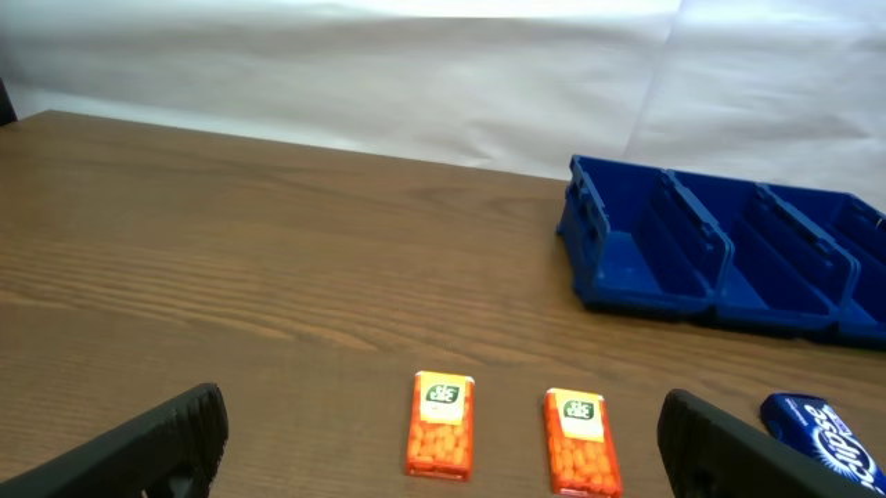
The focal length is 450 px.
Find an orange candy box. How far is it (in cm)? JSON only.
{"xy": [586, 476], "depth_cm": 25.0}
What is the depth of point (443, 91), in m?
0.558
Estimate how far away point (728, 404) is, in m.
0.315
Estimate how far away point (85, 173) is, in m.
0.485
